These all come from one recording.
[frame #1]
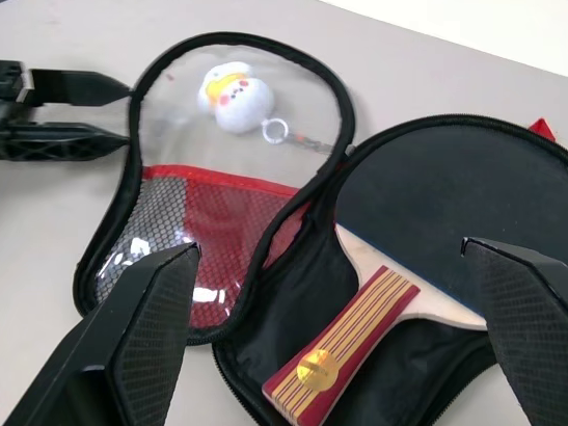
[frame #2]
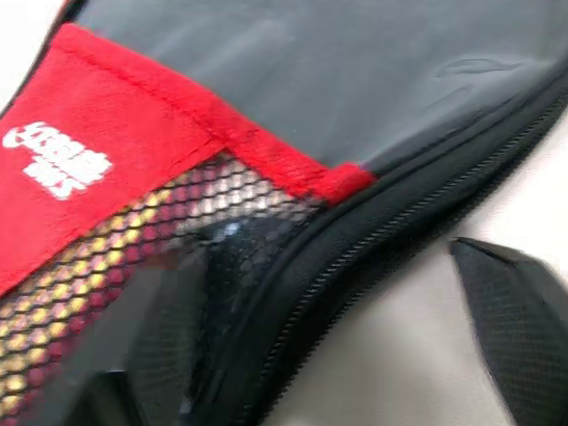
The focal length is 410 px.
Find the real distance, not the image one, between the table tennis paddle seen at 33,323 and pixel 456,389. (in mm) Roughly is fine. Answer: 101
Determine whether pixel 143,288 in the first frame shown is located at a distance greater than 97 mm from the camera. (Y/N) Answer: N
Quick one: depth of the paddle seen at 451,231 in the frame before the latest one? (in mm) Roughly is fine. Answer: 268
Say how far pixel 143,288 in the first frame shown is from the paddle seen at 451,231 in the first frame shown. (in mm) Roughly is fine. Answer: 236
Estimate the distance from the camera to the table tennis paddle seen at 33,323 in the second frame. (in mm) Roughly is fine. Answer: 91
